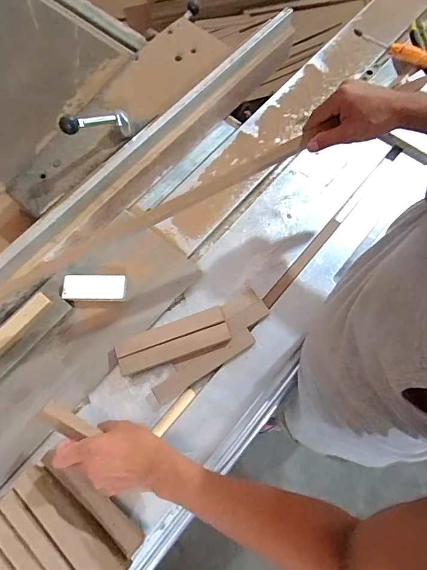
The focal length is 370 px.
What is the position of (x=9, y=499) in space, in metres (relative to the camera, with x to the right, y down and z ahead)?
(-0.259, 0.272, 0.471)

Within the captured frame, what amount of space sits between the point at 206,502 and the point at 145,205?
0.492 metres

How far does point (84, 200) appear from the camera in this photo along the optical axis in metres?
0.597

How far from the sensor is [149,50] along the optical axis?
74.3 cm

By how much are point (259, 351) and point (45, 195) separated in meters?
0.440

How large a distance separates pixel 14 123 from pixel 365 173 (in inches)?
27.86

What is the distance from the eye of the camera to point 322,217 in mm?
669

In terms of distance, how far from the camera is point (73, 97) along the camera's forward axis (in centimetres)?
76.5

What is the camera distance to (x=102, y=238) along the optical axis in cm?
61.4

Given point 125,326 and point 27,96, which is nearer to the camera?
point 125,326

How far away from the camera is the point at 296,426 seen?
0.599m

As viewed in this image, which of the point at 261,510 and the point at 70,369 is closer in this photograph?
the point at 261,510

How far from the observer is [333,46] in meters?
0.800

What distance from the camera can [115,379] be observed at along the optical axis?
57.7cm

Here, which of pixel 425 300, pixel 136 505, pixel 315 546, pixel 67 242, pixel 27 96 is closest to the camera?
pixel 425 300

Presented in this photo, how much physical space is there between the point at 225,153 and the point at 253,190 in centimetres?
9.8

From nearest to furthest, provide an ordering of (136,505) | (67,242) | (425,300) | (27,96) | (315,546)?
1. (425,300)
2. (315,546)
3. (136,505)
4. (67,242)
5. (27,96)

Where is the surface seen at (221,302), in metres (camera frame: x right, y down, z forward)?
(0.013, 0.028, 0.610)

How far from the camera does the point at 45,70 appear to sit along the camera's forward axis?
30.49 inches

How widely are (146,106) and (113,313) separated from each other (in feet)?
1.329

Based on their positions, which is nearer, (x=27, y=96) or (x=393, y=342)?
(x=393, y=342)

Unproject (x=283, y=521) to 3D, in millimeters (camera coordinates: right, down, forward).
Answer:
(69, 233, 366)

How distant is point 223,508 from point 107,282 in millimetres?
373
